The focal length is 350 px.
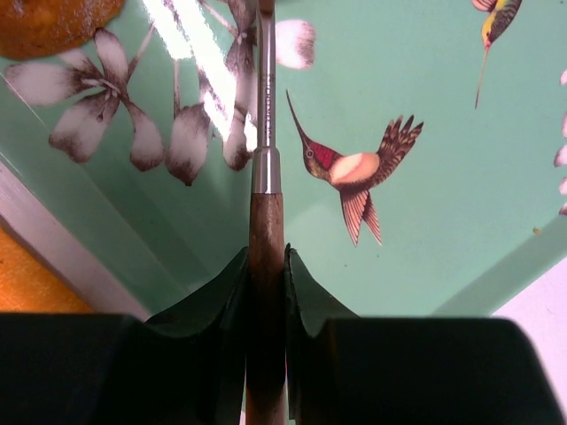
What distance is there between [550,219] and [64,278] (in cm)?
26.0

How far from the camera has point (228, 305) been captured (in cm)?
8.6

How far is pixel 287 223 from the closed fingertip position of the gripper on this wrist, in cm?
1.6

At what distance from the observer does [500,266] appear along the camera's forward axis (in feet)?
0.67

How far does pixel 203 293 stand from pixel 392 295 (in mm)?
124

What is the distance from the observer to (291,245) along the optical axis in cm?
15.5

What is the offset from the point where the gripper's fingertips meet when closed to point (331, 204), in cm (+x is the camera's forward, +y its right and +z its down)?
(0.7, 2.8, -2.2)

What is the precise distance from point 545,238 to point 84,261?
245 mm

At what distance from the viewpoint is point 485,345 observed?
3.2 cm

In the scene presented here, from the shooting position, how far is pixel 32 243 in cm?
12.2

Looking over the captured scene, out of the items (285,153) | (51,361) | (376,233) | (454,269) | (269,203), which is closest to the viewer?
(51,361)

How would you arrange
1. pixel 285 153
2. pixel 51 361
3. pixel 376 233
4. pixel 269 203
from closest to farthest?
pixel 51 361
pixel 269 203
pixel 285 153
pixel 376 233

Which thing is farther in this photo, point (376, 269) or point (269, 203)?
point (376, 269)

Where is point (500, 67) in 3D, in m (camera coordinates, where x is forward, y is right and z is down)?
(0.162, 0.102, -0.071)

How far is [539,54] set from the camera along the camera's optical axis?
6.58 inches

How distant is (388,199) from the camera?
0.17m

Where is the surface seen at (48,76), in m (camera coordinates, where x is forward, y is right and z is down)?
(0.109, -0.075, -0.045)

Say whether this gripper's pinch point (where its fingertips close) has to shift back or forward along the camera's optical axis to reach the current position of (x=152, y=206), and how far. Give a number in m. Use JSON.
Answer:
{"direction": "back", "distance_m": 0.018}

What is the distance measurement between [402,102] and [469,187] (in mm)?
63

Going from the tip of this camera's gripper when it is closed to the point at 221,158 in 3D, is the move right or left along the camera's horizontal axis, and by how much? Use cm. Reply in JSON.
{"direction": "left", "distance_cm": 1.8}

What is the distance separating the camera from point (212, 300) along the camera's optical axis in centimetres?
9.0

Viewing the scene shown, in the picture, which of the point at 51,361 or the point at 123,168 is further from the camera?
the point at 123,168

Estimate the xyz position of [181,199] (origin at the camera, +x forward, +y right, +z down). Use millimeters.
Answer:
(134, -40, -7)

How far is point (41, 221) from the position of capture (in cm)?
12.0

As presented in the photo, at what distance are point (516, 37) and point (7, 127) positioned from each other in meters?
0.21

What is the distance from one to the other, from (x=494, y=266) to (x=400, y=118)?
117 mm

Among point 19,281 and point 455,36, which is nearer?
point 19,281
